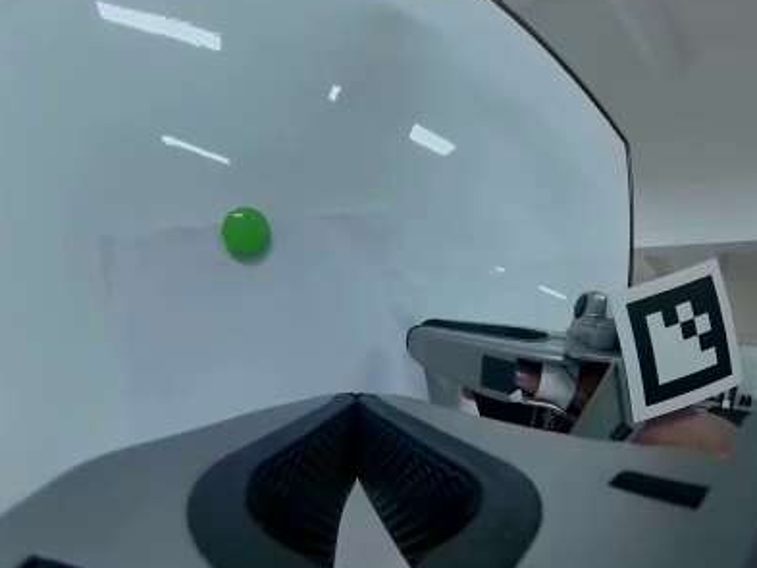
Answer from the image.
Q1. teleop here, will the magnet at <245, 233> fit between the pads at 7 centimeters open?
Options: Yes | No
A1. Yes

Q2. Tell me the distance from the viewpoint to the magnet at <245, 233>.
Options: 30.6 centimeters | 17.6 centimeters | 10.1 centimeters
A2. 17.6 centimeters

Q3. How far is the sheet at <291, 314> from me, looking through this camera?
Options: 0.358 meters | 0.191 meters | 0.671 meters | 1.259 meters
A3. 0.191 meters

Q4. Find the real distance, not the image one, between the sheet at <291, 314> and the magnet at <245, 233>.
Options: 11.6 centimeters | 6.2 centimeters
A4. 6.2 centimeters

